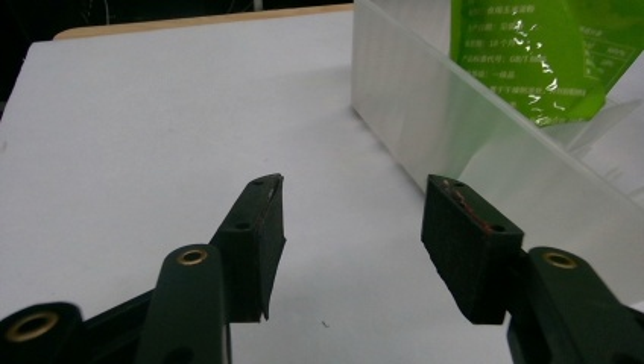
1. distance the spot at pixel (x=64, y=49) and the bag seen at (x=530, y=52)
I need it in centimeters. Return JSON.
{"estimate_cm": 40.1}
2. distance the spot at pixel (x=520, y=305) and the container seen at (x=439, y=114)
I need it in centimeters. Return JSON.
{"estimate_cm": 13.0}
3. distance the spot at pixel (x=73, y=119) and the spot at pixel (x=170, y=37)
I need it in centimeters. Return JSON.
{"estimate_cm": 14.5}
4. distance the spot at pixel (x=96, y=234) and the spot at pixel (x=514, y=263)
I need it in centimeters. Return JSON.
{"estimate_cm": 21.1}
5. Tell me how far into the scene the container seen at (x=439, y=114) sits, measured from the camera. I need it in centimeters. Return JSON.
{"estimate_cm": 18.1}
